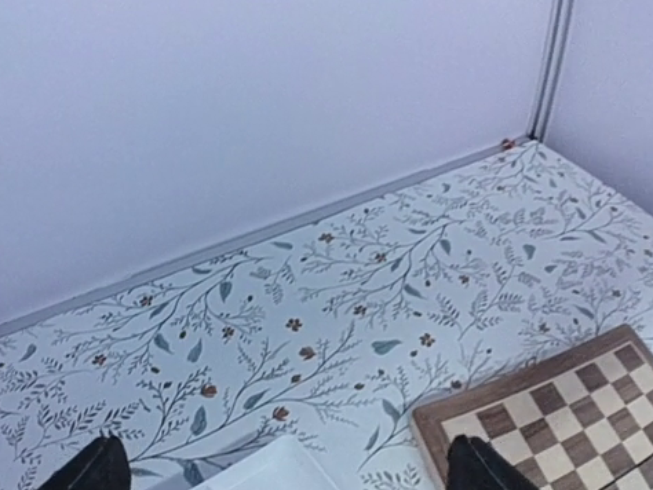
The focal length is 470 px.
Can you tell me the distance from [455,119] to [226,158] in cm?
39.1

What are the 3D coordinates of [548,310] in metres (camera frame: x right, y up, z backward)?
(0.264, -0.078, -0.513)

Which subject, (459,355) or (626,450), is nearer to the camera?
(626,450)

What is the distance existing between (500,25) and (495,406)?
576 millimetres

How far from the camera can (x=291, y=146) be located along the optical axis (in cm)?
58.4

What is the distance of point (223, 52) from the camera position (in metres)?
0.460

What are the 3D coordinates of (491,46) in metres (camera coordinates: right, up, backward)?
(0.269, 0.314, -0.677)

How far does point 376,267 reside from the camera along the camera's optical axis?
1.846 feet

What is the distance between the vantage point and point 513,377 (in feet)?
1.374

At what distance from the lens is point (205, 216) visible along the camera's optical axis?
0.573m

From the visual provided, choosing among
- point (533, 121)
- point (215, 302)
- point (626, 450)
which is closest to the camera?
point (626, 450)

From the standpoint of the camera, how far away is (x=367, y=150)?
0.659 meters

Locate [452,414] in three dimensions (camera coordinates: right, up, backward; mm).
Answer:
(113, -150, -390)

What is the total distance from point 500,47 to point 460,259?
0.377 meters

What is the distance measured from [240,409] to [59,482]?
0.366m

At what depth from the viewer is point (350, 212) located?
0.642 metres

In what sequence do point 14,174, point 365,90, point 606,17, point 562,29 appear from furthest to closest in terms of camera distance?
1. point 562,29
2. point 606,17
3. point 365,90
4. point 14,174

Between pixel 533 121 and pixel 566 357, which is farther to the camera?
pixel 533 121

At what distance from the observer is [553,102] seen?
0.818m

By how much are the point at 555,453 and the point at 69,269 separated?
551 millimetres

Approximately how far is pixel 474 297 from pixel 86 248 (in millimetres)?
457

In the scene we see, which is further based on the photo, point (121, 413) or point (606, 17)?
point (606, 17)

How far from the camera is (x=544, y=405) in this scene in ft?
1.292
